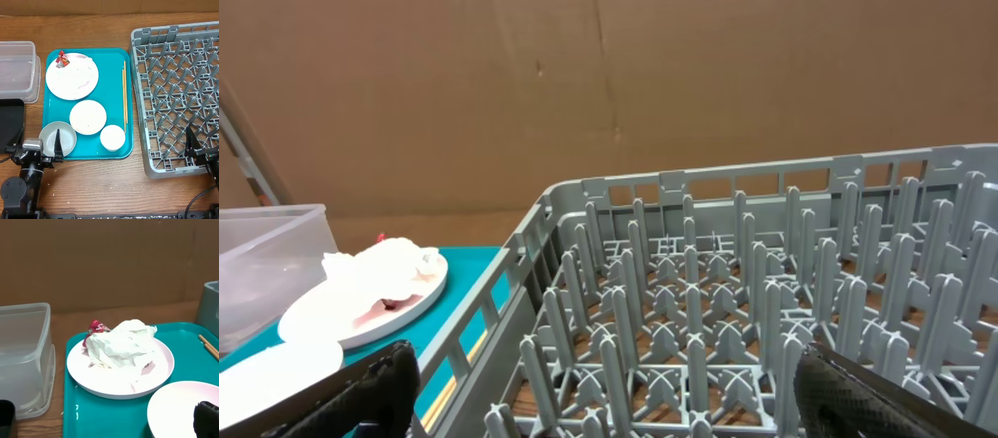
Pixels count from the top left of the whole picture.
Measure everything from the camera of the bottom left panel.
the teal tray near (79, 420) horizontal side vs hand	left
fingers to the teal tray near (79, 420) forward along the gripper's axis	13cm
